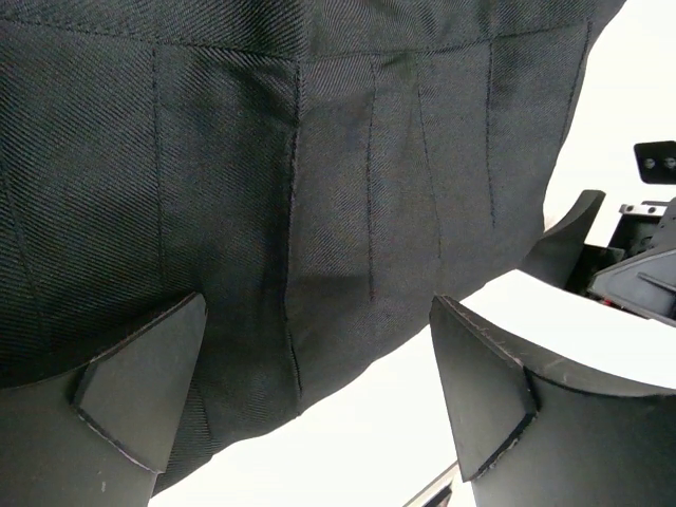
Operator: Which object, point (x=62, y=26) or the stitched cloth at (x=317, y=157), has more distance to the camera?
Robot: stitched cloth at (x=317, y=157)
